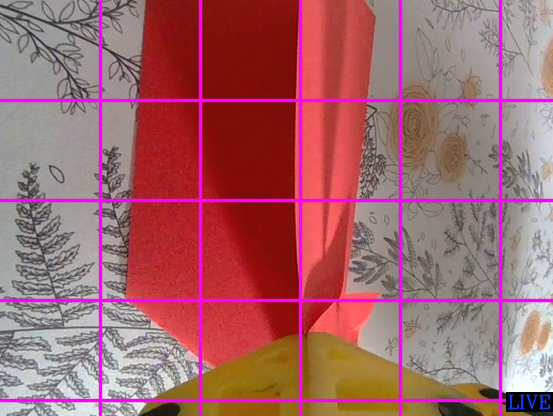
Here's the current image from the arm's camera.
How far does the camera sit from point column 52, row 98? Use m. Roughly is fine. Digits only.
0.11

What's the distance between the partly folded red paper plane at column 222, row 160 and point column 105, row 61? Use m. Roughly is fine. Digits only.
0.04

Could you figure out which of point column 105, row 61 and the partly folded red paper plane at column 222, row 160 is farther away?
partly folded red paper plane at column 222, row 160

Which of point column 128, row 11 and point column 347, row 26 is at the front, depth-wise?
point column 128, row 11

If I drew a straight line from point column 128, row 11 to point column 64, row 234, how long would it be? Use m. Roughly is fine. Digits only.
0.06

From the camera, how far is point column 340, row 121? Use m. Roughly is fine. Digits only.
0.16

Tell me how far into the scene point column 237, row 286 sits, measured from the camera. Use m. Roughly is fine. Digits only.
0.15

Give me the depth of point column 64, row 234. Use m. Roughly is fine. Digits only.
0.11

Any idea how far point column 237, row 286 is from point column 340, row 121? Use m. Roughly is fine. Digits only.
0.07

